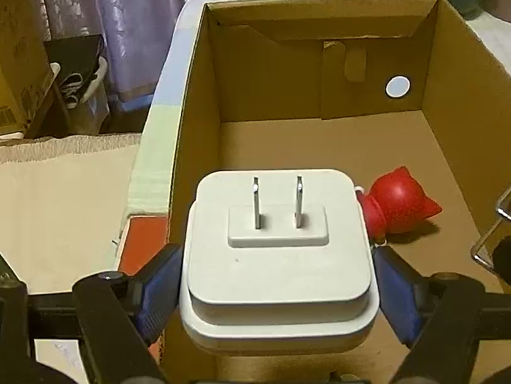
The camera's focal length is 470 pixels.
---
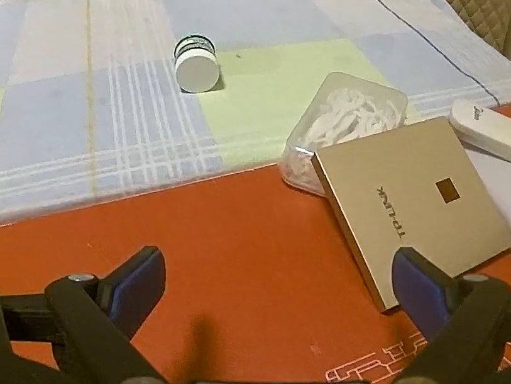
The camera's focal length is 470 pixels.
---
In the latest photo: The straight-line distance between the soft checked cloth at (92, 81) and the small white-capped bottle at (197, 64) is 0.087 m.
